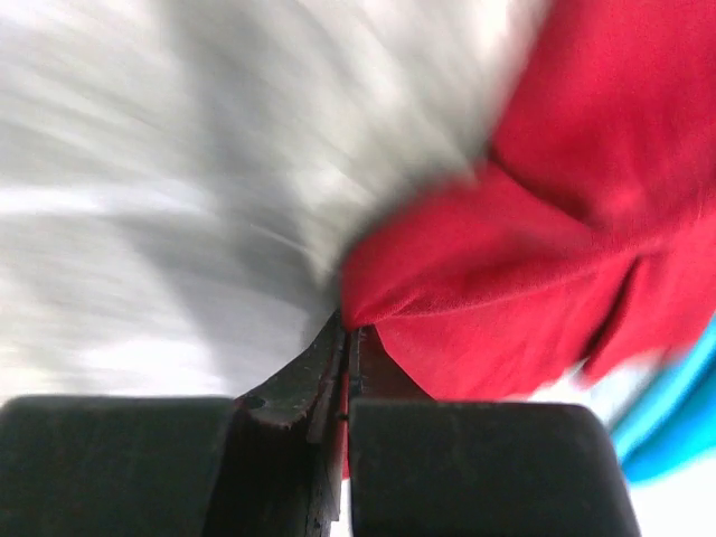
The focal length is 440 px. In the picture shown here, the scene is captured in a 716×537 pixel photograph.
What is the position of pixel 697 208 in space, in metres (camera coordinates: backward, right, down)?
(-0.173, 0.131, -0.023)

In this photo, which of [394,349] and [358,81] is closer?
[358,81]

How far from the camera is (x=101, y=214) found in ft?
0.31

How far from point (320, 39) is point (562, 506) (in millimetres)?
90

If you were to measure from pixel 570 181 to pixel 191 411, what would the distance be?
0.14 meters

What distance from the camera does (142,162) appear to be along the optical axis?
92 mm

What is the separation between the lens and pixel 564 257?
0.16 m

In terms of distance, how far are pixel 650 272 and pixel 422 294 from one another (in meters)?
0.13

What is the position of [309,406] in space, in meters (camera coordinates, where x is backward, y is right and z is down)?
(-0.072, -0.009, 0.023)

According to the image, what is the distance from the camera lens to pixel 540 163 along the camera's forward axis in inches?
5.37

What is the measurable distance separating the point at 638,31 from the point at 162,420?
0.14 m

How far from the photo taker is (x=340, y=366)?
0.10 metres

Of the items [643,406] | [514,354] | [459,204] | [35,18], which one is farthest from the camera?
[643,406]

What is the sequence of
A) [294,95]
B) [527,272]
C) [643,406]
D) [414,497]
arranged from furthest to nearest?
[643,406] → [527,272] → [294,95] → [414,497]

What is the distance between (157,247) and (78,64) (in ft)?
0.14

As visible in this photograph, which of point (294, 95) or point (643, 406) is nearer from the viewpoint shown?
point (294, 95)

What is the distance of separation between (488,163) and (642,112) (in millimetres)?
52

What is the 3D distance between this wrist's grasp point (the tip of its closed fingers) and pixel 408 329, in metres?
0.03

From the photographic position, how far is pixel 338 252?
13.1 centimetres

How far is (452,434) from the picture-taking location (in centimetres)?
3.2

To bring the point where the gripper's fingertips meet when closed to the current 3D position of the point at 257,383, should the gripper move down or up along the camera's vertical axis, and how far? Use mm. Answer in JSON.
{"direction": "down", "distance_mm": 24}

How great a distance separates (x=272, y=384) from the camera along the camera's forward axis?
86 millimetres

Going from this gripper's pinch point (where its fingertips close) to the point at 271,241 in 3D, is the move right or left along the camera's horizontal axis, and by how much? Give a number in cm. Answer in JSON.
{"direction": "left", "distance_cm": 2.0}

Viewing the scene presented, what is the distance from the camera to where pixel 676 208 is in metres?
0.17

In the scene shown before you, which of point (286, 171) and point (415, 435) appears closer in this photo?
point (415, 435)

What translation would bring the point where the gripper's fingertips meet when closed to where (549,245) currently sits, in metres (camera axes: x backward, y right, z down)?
(-0.006, 0.070, -0.026)

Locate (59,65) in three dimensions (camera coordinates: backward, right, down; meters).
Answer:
(-0.075, -0.053, -0.035)
